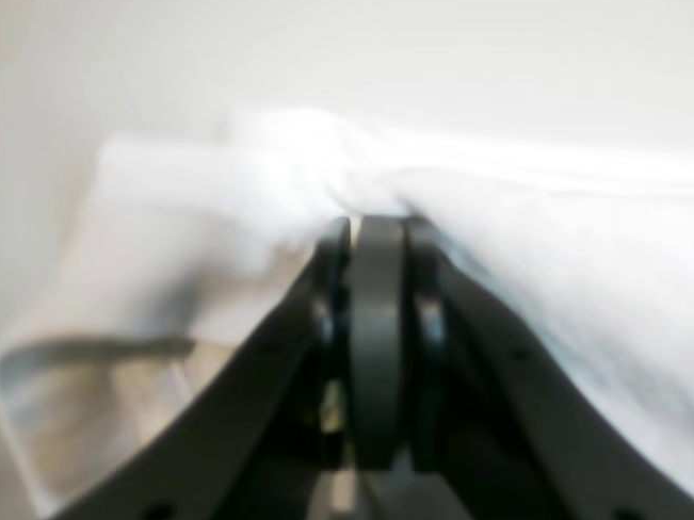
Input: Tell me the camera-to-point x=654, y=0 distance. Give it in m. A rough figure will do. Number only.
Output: 0.13
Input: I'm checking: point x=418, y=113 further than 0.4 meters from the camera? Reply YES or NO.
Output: NO
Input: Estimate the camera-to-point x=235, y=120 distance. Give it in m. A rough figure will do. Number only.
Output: 0.16
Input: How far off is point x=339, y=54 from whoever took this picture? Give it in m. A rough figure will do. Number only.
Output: 0.16
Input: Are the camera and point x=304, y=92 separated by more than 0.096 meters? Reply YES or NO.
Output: YES
